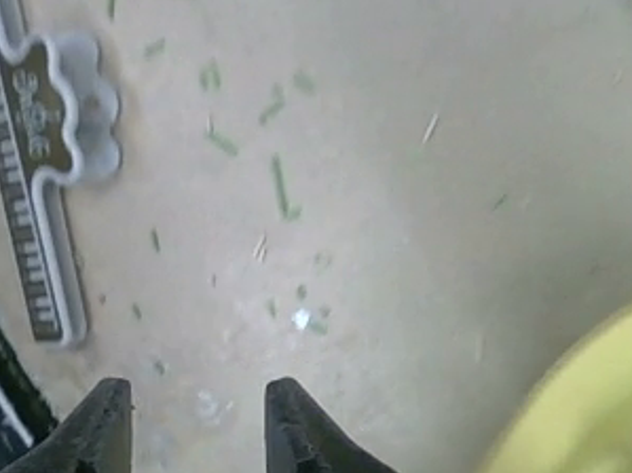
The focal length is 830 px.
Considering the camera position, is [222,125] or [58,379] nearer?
[222,125]

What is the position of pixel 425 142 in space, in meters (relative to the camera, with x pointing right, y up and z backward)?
(0.030, 0.026, -0.240)

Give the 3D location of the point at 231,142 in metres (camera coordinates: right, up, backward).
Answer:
(-0.026, 0.028, -0.251)

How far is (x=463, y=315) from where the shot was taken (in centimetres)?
24.5

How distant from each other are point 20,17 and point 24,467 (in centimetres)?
19.9

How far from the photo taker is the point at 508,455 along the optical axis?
16.6 centimetres

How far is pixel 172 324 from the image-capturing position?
265 mm

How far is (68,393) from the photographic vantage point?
0.278 meters

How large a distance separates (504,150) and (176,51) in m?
0.099

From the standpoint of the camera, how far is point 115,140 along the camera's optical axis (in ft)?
0.849

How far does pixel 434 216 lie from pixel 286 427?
0.448 ft

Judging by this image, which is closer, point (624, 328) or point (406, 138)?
point (624, 328)

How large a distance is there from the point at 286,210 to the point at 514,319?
0.073 metres

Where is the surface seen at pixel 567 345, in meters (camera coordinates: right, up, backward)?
(0.069, -0.031, -0.240)

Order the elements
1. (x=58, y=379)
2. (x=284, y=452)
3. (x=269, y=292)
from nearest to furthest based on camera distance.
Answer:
(x=284, y=452) < (x=269, y=292) < (x=58, y=379)

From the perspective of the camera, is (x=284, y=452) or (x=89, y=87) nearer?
(x=284, y=452)

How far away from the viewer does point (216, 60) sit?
0.248 meters

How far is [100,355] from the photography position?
273 mm

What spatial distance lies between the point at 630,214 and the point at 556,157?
2.4cm

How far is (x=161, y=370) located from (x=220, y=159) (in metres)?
0.073

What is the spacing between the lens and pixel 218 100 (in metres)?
0.250

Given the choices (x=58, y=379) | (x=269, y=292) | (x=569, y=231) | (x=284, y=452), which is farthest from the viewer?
(x=58, y=379)

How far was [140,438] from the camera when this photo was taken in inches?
10.81
